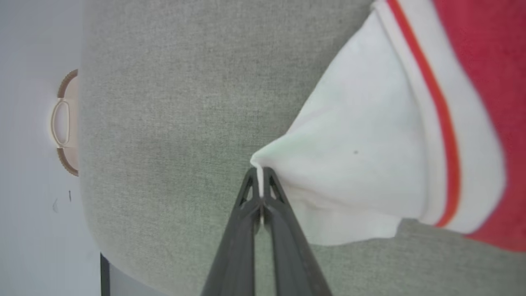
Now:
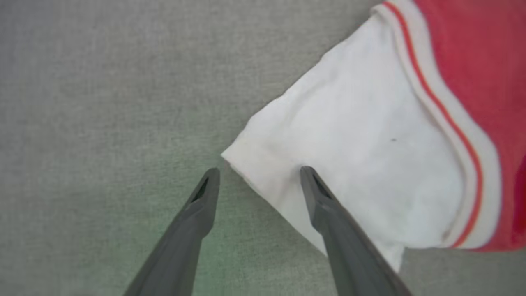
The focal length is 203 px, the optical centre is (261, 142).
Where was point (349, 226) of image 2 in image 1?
on the gripper
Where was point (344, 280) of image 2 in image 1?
on the gripper
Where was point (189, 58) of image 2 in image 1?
out of view
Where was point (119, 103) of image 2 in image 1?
out of view
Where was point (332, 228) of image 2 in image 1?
on the gripper
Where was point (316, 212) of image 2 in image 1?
on the gripper
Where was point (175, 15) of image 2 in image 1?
out of view
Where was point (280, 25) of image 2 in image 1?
out of view
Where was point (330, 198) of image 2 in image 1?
on the gripper
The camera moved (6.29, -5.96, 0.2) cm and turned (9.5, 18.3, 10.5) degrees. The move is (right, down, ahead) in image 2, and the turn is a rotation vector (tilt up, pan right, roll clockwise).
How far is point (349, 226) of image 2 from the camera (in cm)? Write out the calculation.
Same point in image 1: it moves with the camera, so can't triangulate
Estimated depth ≈ 6.6 cm
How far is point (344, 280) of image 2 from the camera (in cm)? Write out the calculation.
Same point in image 1: it moves with the camera, so can't triangulate
Estimated depth ≈ 6.0 cm
